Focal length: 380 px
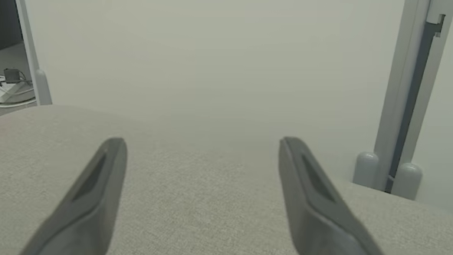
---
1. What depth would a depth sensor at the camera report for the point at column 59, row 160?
The depth is 452 millimeters.
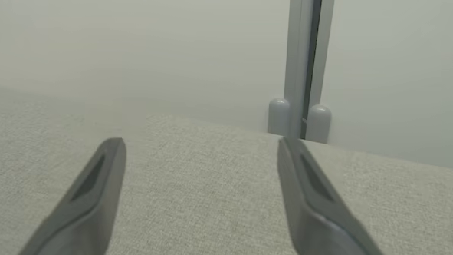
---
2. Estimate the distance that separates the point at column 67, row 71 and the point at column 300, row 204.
Approximately 865 millimeters.
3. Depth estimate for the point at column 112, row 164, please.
It's about 91 millimeters away.
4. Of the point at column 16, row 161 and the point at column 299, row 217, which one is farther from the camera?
That would be the point at column 16, row 161.
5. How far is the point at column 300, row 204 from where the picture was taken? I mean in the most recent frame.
That's 87 millimeters.
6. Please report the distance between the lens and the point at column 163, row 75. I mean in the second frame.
Roughly 756 millimeters from the viewpoint.
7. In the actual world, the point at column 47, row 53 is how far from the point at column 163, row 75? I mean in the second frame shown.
Just about 307 millimeters.
